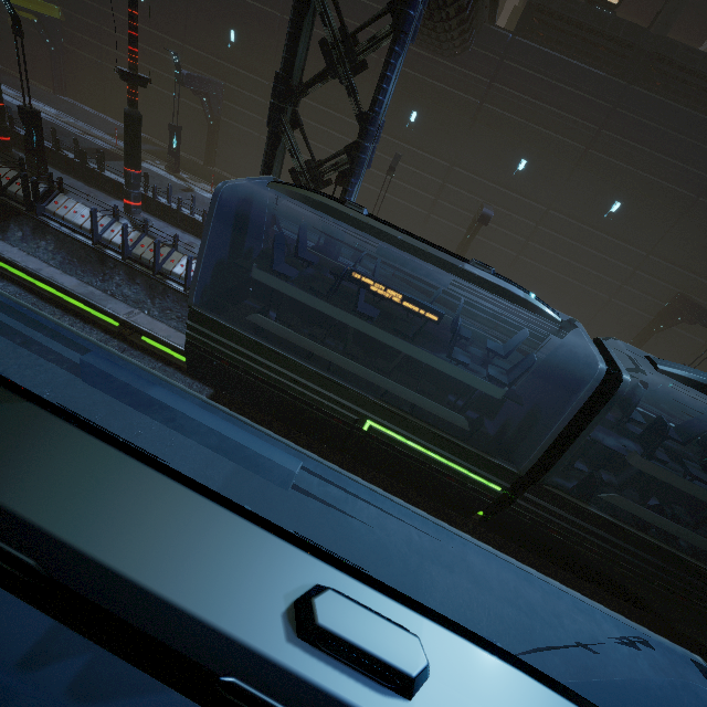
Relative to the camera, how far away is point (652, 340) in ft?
71.2

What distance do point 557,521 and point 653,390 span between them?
52.0 feet

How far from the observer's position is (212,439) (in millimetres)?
2736

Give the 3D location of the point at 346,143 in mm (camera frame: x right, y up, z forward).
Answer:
(-434, 12734, 21391)

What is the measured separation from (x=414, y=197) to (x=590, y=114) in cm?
930

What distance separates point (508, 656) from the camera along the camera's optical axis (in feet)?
4.92

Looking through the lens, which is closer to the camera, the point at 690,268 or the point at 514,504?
the point at 514,504

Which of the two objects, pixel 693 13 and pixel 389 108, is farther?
pixel 693 13

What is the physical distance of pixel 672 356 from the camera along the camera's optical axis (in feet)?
71.5

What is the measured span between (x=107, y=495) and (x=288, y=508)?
7.62m

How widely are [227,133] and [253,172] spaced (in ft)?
9.03

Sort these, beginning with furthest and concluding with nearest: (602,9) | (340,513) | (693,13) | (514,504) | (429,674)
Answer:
(693,13)
(602,9)
(340,513)
(514,504)
(429,674)

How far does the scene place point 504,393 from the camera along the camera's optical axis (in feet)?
22.6

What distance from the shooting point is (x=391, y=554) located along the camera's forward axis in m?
8.35

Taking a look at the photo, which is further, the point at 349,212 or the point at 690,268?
the point at 690,268

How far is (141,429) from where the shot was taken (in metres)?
8.60

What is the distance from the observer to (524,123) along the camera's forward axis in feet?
60.7

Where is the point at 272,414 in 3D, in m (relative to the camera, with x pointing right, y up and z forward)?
(-2.06, -1.56, 8.97)

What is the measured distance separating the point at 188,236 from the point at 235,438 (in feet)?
48.6

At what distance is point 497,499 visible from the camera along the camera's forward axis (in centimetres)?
841

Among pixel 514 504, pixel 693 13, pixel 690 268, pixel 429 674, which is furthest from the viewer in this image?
pixel 693 13

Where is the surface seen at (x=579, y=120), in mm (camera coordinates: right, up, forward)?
(11403, 11738, 17844)

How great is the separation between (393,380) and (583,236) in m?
18.6
